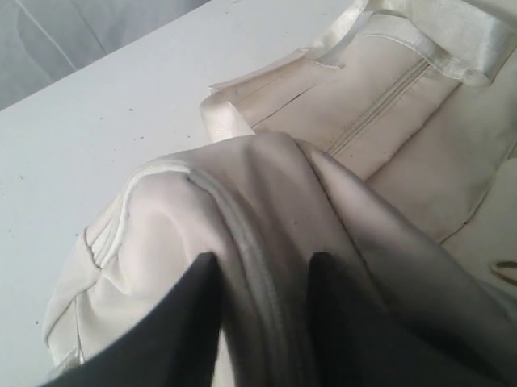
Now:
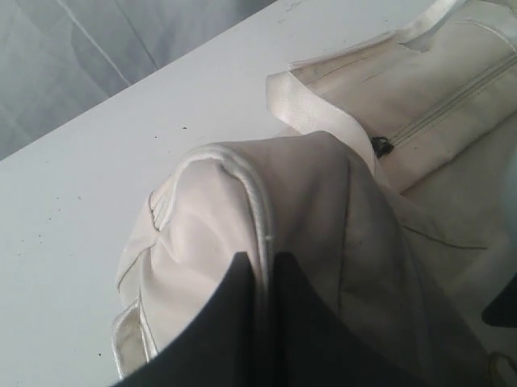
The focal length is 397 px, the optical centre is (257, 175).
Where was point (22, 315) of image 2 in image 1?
out of view
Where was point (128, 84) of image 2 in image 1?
[75, 69]
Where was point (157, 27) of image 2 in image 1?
[107, 15]
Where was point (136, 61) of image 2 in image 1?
[86, 49]
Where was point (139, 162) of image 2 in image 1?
[84, 144]
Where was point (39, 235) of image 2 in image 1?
out of view
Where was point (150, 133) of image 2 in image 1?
[96, 116]
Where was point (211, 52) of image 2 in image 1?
[160, 41]
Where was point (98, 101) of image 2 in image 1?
[45, 88]
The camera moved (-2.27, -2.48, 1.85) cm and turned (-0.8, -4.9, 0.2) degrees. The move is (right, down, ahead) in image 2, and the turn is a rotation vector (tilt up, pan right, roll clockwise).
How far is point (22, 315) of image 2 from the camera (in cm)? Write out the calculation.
In image 1: out of view, so can't triangulate
Depth by eye ~ 35.5 cm
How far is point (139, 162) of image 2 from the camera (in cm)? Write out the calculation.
In image 1: (84, 144)
Lens distortion: small
With the camera's turn undone = (84, 144) rotated by (0.8, 4.9, -0.2) degrees = (123, 140)
Parallax in y = 140 - 162 = -22 px
Pixels from centre = 140 - 175 = -35 px
Depth = (focal length * move down - pixels from centre * move ahead) / parallax = (397 * (-2.48) - (-35) * 1.85) / (-22) = (-984.56 - (-64.75)) / (-22) = -919.81 / (-22) = 41.8 cm
